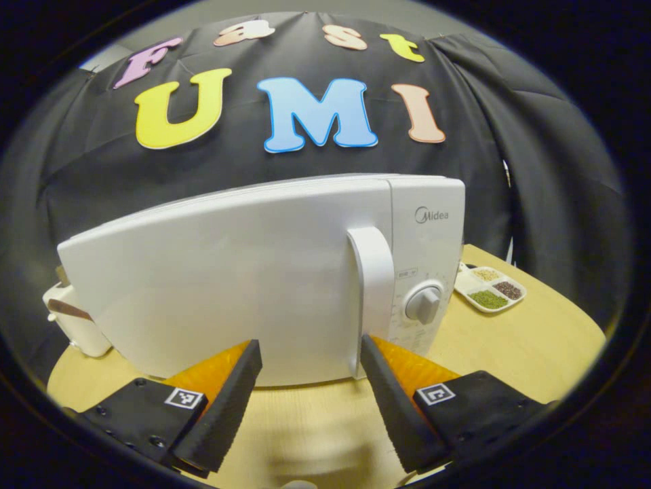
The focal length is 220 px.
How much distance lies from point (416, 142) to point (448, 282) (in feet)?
2.09

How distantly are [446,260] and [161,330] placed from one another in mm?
275

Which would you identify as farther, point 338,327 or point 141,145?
point 141,145

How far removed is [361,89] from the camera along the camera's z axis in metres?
0.54

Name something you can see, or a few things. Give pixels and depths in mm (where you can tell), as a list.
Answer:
- light wooden tabletop (517,339)
- white vertical door handle (373,292)
- round control knob (423,303): 175 mm
- white appliance (76,323)
- white microwave oven (252,279): 146 mm

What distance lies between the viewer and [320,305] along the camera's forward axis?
164mm

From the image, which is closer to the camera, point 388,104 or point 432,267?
point 432,267

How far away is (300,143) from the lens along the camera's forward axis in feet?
1.77

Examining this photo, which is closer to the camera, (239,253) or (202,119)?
(239,253)

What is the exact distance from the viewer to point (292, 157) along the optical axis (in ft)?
1.78

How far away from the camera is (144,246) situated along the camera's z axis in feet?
0.40

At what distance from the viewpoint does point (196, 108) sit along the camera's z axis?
43.4 centimetres

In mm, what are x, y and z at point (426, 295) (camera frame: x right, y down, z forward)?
(91, 51, 173)

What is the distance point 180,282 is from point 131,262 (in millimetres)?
51

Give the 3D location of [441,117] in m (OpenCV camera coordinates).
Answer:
(0.465, -0.556, 0.618)

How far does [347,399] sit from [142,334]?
0.24 meters

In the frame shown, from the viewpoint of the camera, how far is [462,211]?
0.515 ft

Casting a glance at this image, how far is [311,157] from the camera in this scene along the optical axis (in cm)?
55.5
